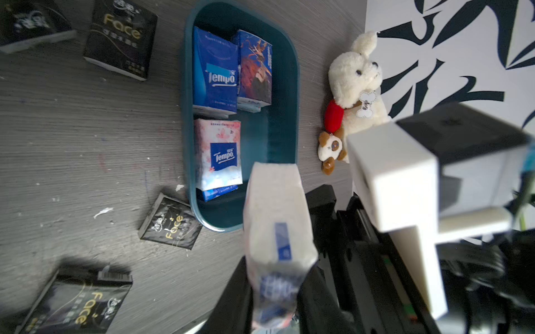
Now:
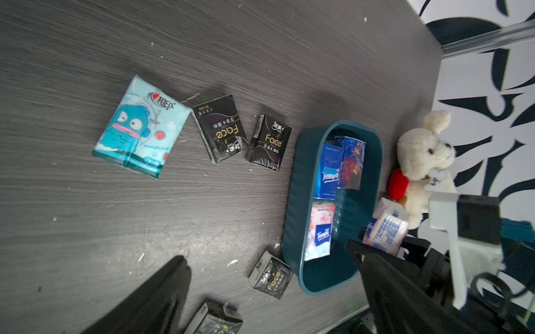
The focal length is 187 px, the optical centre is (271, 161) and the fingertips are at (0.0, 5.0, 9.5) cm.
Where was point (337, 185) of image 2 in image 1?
[237, 94]
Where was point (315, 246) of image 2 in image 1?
[213, 170]
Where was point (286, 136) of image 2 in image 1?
[149, 26]
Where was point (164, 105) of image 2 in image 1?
out of view
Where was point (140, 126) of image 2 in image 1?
out of view
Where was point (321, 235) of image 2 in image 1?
[222, 157]
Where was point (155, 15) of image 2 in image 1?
out of view
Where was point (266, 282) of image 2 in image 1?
[161, 229]
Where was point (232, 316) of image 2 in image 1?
[114, 279]
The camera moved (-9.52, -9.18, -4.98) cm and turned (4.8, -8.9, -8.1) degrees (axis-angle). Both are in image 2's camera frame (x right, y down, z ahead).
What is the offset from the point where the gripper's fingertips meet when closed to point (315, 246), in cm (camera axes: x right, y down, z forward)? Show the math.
In image 1: (213, 170)
Lens distortion: small
Without the rotation = (213, 170) rotated by (-4.8, 8.9, 8.1) degrees = (242, 179)
Disparity in x = 242 - 315 = -73 px
Pixels from centre = 242 - 271 = -29 px
Depth = (focal length * move right - pixels from centre * move ahead) / disparity = (187 * (-9.52) - (-29) * (-4.98)) / (-73) = (-1780.24 - 144.42) / (-73) = -1924.66 / (-73) = 26.4 cm
Right of the camera: about 6.1 cm
Down from the camera: about 11.2 cm
From the fingertips = (right, down, depth) - fingertips = (6.1, 11.2, 26.4) - (0.0, 5.0, 9.5) = (6.1, 6.2, 16.9) cm
Is that point where the fingertips would close? no
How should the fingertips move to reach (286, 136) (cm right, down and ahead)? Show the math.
In image 1: (149, 26)
Lens distortion: small
Without the rotation = (149, 26) rotated by (-4.8, 8.9, 8.1) degrees = (208, 45)
Disparity in y = 45 - 136 = -91 px
Pixels from centre = 45 - 161 = -116 px
Depth = (focal length * move down - pixels from centre * move ahead) / disparity = (187 * (-9.18) - (-116) * (-4.98)) / (-91) = (-1716.66 - 577.68) / (-91) = -2294.34 / (-91) = 25.2 cm
Right of the camera: about 2.1 cm
Down from the camera: about -3.1 cm
From the fingertips = (right, down, depth) - fingertips = (2.1, -3.1, 25.2) - (0.0, 5.0, 9.5) = (2.1, -8.1, 15.7) cm
Is that point where the fingertips would close? no
